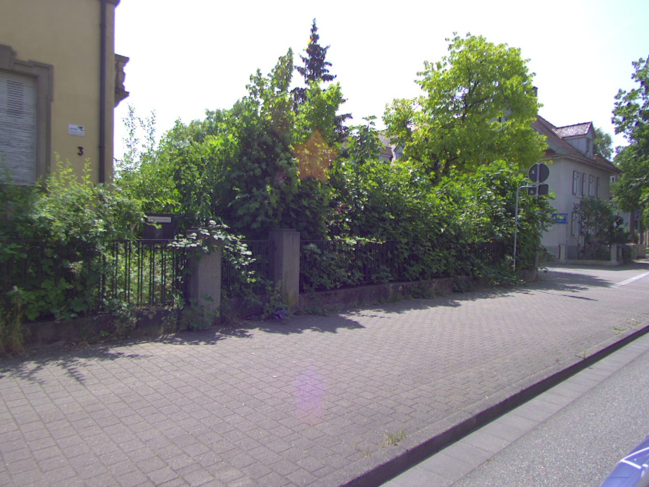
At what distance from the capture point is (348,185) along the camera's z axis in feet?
35.3

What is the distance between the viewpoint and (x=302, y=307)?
800cm

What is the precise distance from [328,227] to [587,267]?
2074cm

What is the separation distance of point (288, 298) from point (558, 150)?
91.3 ft

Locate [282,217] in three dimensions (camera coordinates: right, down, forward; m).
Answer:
(-0.83, -0.49, 8.55)

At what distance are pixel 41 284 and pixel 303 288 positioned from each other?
449 centimetres

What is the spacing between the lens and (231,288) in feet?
23.3

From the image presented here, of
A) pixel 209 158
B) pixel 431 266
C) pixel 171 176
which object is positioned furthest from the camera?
pixel 431 266

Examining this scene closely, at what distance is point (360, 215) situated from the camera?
33.5 feet

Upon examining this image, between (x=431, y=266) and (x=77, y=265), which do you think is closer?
(x=77, y=265)

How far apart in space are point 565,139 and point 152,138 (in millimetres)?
29851

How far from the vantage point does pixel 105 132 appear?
8774 millimetres

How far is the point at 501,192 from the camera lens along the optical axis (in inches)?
650

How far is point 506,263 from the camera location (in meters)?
14.3

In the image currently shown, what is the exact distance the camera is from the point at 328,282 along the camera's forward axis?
851 centimetres

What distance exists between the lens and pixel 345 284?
366 inches

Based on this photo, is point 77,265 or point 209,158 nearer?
point 77,265

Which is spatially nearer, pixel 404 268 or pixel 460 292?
pixel 404 268

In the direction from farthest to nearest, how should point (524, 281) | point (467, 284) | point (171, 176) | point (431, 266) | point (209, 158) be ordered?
point (524, 281) > point (467, 284) > point (431, 266) > point (171, 176) > point (209, 158)

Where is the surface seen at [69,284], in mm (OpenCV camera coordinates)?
(-3148, 484, 5197)

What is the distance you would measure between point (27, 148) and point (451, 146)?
66.0 ft

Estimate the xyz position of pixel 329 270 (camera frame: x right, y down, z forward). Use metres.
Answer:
(0.08, 0.50, 8.78)

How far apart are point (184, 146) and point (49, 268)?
17.2 ft
